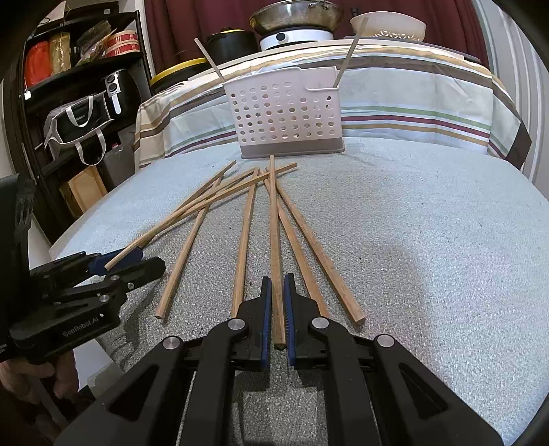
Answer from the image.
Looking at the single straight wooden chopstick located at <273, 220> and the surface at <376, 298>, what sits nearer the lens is the surface at <376, 298>.
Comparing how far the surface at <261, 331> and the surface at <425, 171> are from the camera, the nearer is the surface at <261, 331>.
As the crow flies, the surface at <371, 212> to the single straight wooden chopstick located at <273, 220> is 8.6 centimetres.
